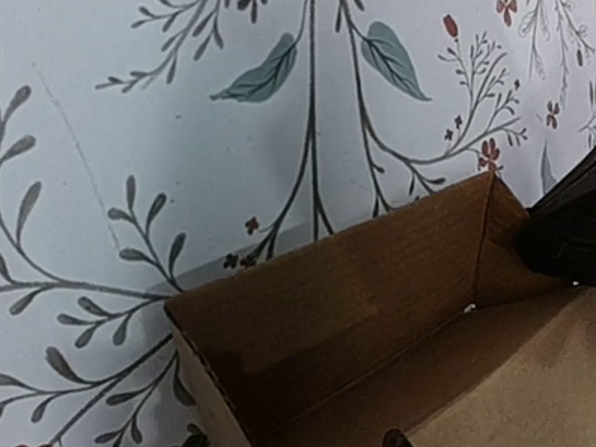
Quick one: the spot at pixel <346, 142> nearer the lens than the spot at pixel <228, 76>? No
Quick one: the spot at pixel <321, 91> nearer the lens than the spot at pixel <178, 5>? No
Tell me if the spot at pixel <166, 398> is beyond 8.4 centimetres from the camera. Yes
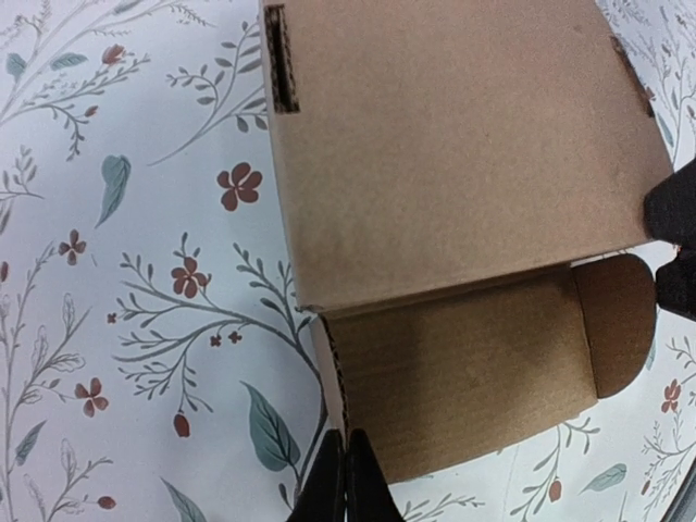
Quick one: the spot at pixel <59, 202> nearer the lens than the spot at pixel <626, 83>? No
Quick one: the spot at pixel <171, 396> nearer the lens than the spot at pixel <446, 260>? No
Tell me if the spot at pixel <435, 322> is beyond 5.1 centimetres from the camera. Yes
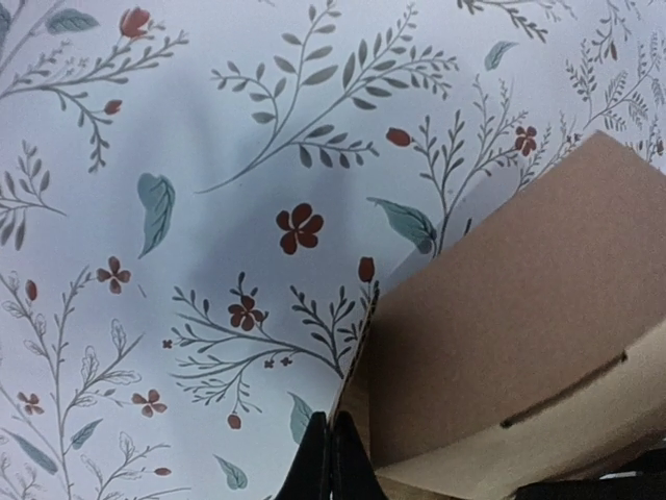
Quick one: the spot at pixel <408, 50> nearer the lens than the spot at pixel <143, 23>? No
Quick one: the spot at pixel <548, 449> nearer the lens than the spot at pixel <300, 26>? Yes
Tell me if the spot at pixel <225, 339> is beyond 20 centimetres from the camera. No
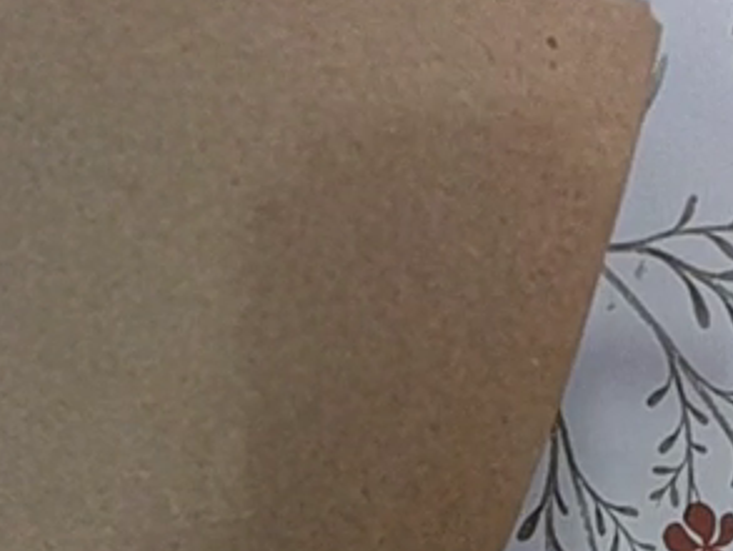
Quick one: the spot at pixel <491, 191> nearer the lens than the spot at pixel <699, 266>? Yes
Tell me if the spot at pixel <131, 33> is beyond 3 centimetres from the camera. Yes
